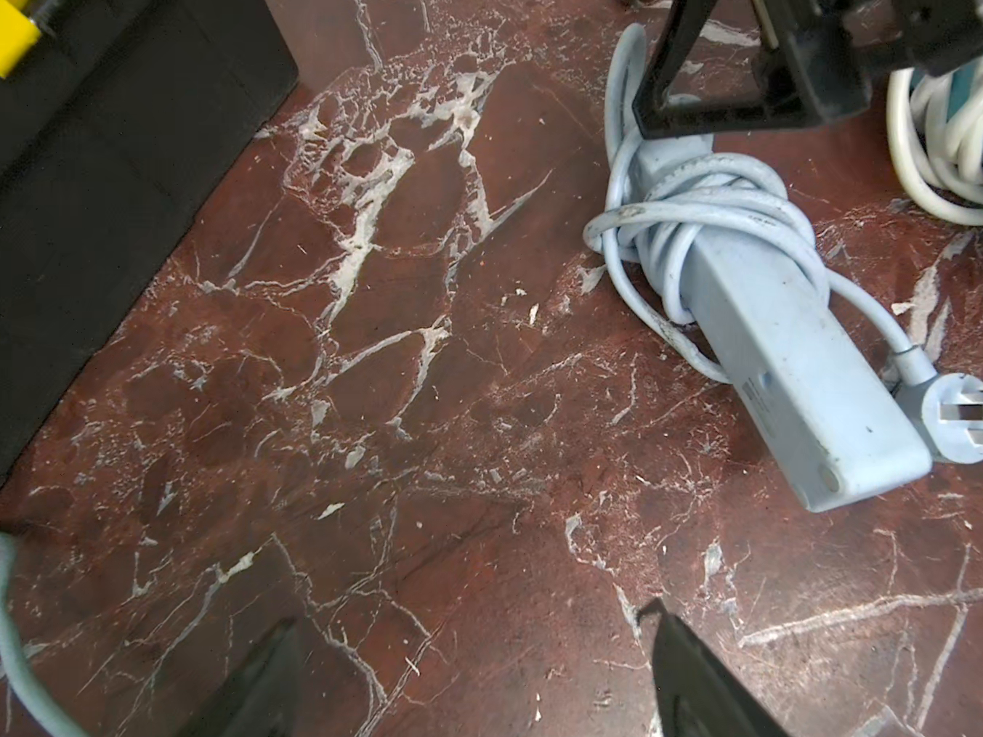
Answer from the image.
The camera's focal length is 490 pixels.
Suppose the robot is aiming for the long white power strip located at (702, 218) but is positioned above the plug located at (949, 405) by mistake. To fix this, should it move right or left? left
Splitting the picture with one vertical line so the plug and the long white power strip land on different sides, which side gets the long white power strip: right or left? left
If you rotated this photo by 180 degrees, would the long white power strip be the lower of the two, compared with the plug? yes
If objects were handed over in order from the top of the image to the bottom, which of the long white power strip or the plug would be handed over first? the long white power strip
